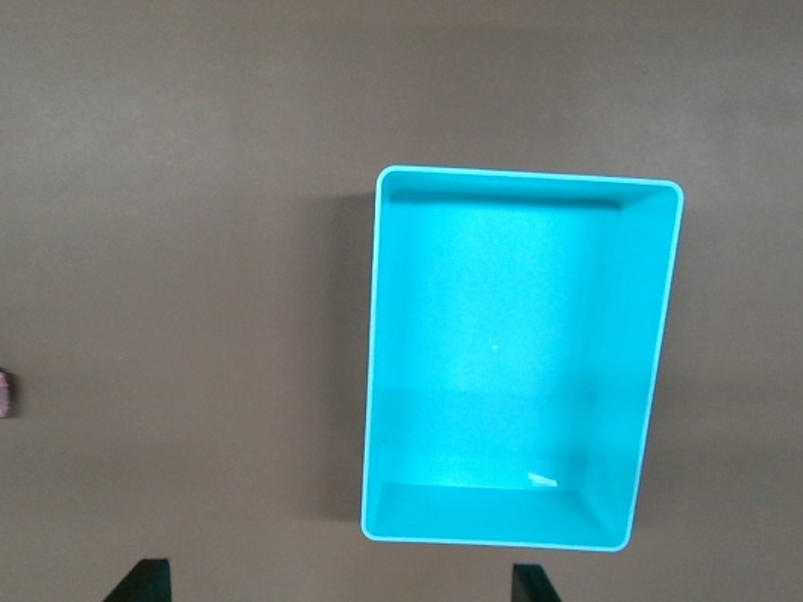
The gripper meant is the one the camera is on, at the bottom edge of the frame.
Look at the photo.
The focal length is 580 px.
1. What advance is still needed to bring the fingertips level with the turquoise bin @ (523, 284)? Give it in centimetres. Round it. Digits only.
41
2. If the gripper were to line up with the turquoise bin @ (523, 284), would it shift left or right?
right
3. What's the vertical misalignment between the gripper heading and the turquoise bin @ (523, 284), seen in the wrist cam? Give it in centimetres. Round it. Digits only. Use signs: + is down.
-9
